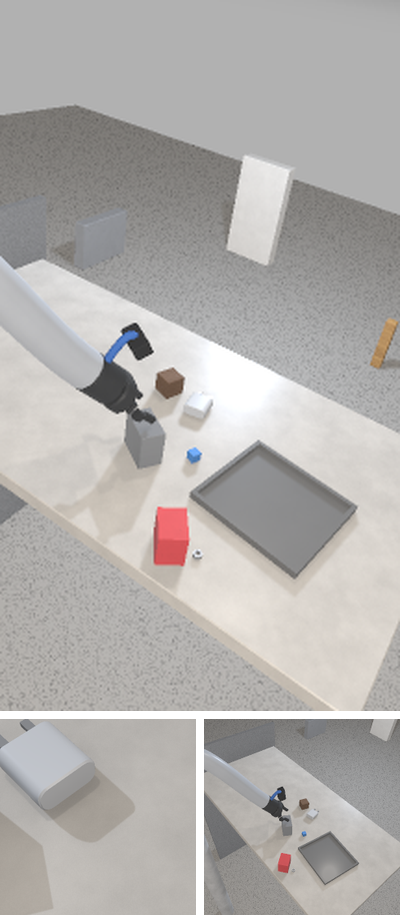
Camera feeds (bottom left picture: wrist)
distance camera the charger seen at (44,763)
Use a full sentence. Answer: The charger seen at (44,763) appears at a camera distance of 0.245m.
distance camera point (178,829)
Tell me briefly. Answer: Point (178,829) appears at a camera distance of 0.236m.
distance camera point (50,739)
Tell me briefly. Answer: Point (50,739) appears at a camera distance of 0.255m.
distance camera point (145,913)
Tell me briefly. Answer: Point (145,913) appears at a camera distance of 0.210m.
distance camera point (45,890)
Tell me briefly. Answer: Point (45,890) appears at a camera distance of 0.224m.
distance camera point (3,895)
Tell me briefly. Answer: Point (3,895) appears at a camera distance of 0.225m.
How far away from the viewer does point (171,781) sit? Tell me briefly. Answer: The camera depth at point (171,781) is 0.256m.
